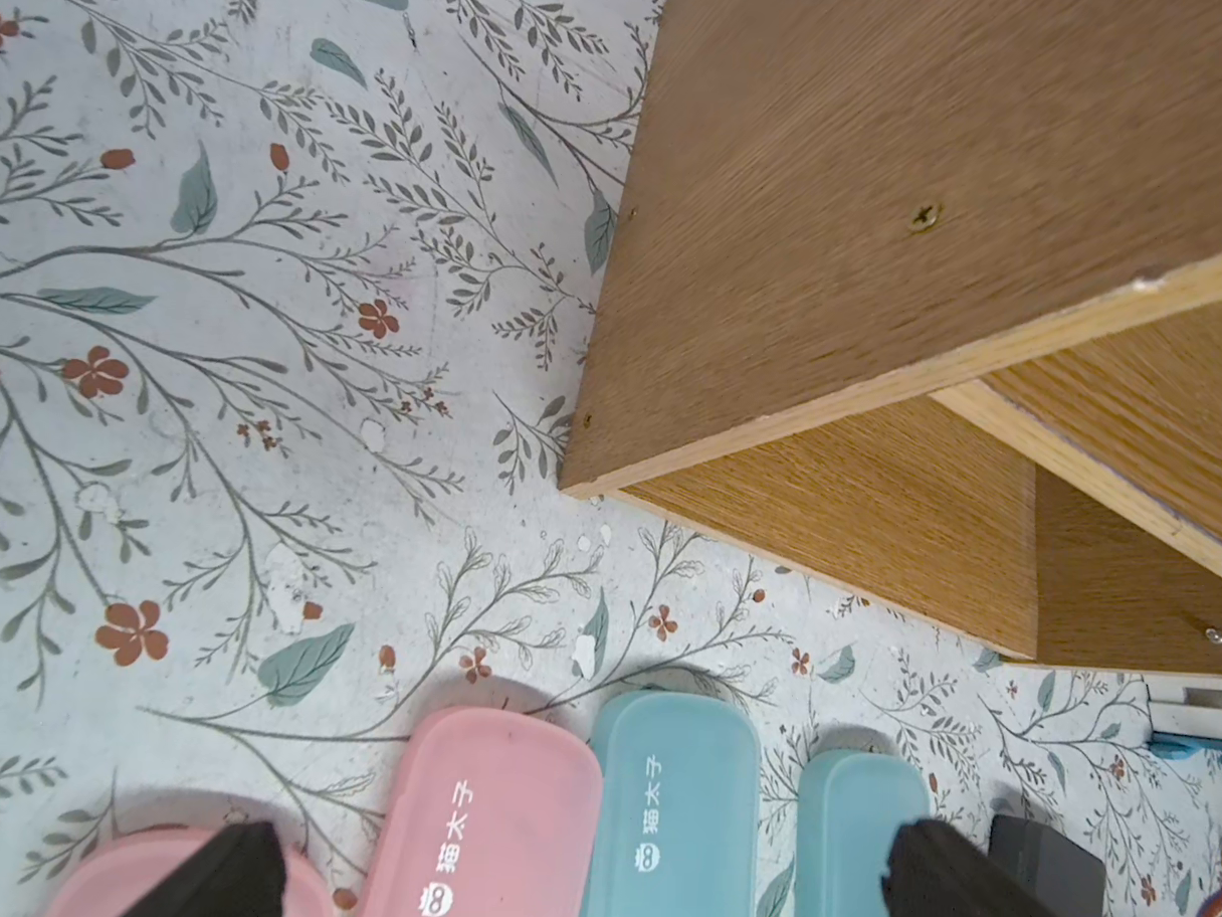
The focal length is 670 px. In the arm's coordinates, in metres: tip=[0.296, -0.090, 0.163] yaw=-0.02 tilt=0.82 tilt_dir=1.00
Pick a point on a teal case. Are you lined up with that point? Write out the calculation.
Teal case: at (846, 870)
Spot straight below the gripper: (377, 722)
Gap right in the image ≈ 0.206 m
Gap up in the image ≈ -0.073 m
Image right, in the arm's axes = (cos(yaw), sin(yaw)) = (cos(-0.02), sin(-0.02)) = (1.000, -0.020)
Image up, in the arm's axes = (-sin(yaw), cos(yaw)) = (0.020, 1.000)
Move = gap right × image right + gap up × image up = 0.206 × (1.000, -0.020) + (-0.073) × (0.020, 1.000) = (0.205, -0.077) m
New position = tip + move = (0.296, -0.090) + (0.205, -0.077) = (0.501, -0.167) m
Length of the move = √(0.205² + (-0.077)²) = 0.219 m
Lined up (within 0.02 m)? 0.219 ≥ 0.02, so no
